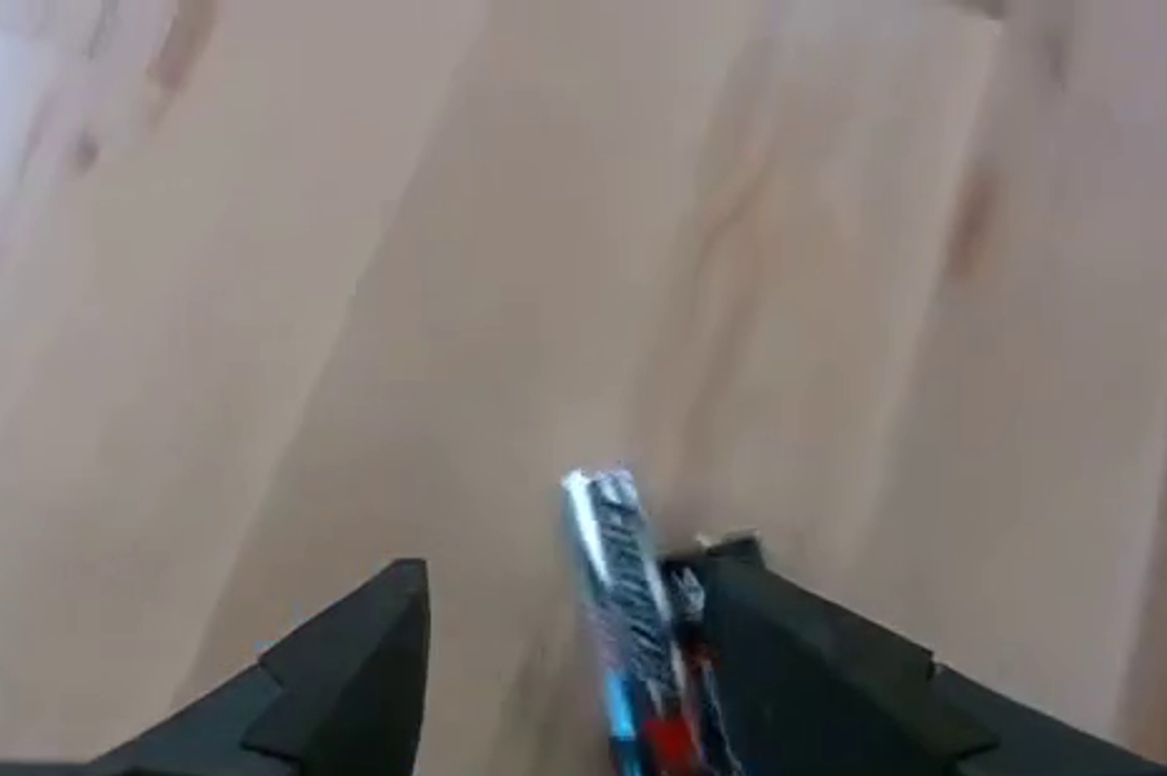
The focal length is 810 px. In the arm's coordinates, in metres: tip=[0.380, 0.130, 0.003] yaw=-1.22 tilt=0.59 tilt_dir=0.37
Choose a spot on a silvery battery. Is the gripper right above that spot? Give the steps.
Silvery battery: pixel (632, 624)
Spot straight below the gripper: (575, 603)
Error right in the picture ≈ 0.008 m
Error up in the picture ≈ -0.003 m
Picture right, in the arm's axes = (cos(yaw), sin(yaw)) = (cos(-1.22), sin(-1.22)) = (0.344, -0.939)
Picture up, in the arm's axes = (-sin(yaw), cos(yaw)) = (0.939, 0.344)
Move = error right · picture right + error up · picture up = 0.008 · (0.344, -0.939) + (-0.003) · (0.939, 0.344) = (0.000, -0.009) m
New position = tip + move = (0.380, 0.130) + (0.000, -0.009) = (0.380, 0.121) m
Length of the move = √(0.000² + (-0.009)²) = 0.009 m
Lined up (within 0.02 m)? 0.009 < 0.02, so yes
